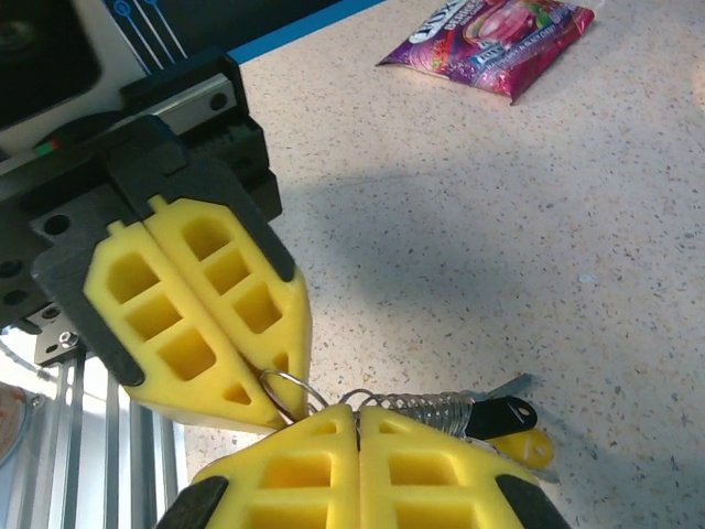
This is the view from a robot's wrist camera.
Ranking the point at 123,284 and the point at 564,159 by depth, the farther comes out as the point at 564,159.
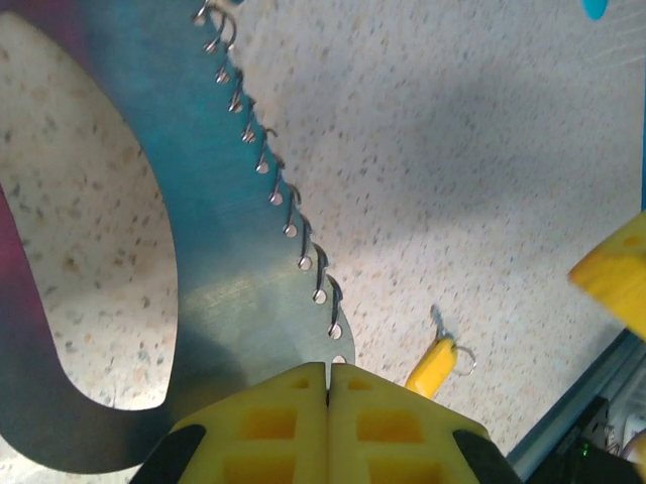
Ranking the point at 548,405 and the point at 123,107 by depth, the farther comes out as the point at 548,405.
